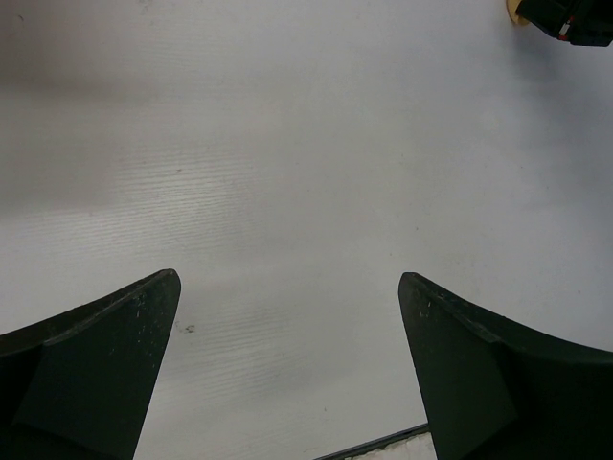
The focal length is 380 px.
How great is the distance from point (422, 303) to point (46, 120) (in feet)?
0.984

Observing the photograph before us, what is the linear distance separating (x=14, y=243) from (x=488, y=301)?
430mm

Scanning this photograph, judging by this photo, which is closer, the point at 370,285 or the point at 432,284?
the point at 432,284

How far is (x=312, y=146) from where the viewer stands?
1.119ft

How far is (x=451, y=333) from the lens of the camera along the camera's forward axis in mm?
99

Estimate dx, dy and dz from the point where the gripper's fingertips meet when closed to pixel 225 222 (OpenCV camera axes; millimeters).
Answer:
(-59, -28, 166)

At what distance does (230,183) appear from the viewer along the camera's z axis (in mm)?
318

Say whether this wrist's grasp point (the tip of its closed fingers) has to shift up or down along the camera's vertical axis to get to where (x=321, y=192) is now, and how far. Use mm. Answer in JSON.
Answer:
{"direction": "up", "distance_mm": 57}

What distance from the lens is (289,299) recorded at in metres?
0.330

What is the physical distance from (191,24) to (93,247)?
200mm

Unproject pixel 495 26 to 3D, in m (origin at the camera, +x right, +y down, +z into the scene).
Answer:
(0.214, -0.232, 0.410)

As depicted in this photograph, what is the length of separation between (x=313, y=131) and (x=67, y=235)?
219 mm

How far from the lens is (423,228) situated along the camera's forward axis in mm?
373

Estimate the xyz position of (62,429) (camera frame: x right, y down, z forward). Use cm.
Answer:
(-5.1, 4.1, 7.9)

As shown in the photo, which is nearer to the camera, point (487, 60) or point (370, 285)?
point (370, 285)

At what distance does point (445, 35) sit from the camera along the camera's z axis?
389 mm

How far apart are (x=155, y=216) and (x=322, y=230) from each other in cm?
14.2

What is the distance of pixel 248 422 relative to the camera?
1.035ft

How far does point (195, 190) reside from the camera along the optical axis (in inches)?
12.16

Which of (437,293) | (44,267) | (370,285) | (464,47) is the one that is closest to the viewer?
(437,293)

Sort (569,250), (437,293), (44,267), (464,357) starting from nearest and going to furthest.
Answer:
1. (464,357)
2. (437,293)
3. (44,267)
4. (569,250)

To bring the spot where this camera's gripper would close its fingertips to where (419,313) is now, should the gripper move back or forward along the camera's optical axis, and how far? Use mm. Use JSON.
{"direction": "back", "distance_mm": 24}

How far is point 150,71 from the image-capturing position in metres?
0.301

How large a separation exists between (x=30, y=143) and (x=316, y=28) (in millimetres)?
259

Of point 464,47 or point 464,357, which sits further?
point 464,47

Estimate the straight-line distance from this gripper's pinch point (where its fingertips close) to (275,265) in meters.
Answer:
0.178

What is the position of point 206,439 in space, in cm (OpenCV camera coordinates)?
(-7.9, 16.7, 30.5)
